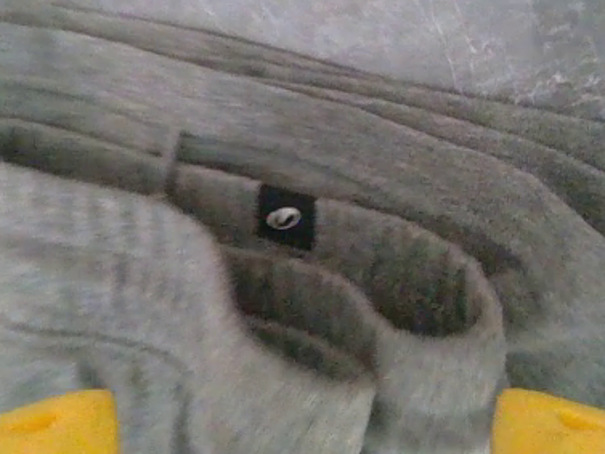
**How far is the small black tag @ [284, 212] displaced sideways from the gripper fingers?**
Roughly 6mm left.

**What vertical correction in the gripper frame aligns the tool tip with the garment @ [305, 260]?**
It's 21mm down in the gripper's frame.

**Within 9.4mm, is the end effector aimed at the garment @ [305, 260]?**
No.

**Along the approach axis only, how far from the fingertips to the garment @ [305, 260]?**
About 76mm.

